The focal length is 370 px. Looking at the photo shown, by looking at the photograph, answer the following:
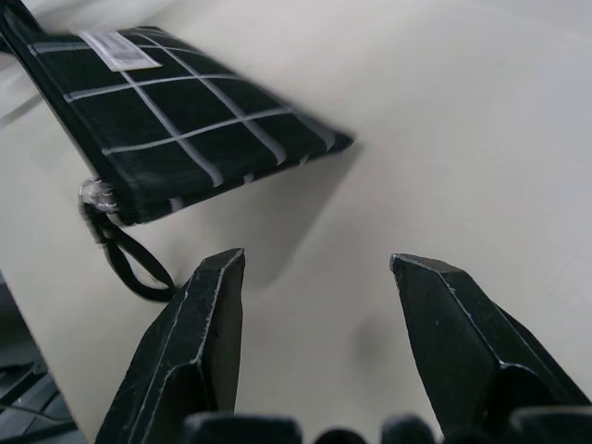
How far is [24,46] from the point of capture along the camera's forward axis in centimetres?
18.1

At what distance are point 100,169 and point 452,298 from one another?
5.01 inches

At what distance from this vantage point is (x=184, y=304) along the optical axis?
0.068 meters

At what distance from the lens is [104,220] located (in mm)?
137

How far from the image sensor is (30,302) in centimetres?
20.4

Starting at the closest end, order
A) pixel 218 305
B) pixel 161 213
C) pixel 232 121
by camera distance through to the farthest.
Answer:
pixel 218 305 < pixel 161 213 < pixel 232 121

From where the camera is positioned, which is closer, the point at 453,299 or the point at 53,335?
the point at 453,299

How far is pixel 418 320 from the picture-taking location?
0.280 ft

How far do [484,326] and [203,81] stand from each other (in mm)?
186

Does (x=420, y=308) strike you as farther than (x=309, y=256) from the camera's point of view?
No

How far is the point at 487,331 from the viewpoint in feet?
0.207

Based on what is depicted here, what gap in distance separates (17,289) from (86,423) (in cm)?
9.5

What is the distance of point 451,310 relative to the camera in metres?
0.070

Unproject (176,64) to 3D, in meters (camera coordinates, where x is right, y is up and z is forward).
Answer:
(-0.066, 0.090, 0.208)

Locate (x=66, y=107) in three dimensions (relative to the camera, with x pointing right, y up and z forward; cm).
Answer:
(-9.8, 5.0, 15.7)

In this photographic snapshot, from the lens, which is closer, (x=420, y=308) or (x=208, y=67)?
(x=420, y=308)

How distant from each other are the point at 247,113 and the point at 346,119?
0.064 m

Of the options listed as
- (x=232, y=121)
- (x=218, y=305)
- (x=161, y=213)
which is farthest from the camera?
(x=232, y=121)

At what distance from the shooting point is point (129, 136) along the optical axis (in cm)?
15.2

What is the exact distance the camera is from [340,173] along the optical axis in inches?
7.97

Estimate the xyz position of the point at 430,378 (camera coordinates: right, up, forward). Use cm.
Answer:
(3.0, -3.4, 7.8)

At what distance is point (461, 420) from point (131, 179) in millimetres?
124

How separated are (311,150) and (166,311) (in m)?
0.128
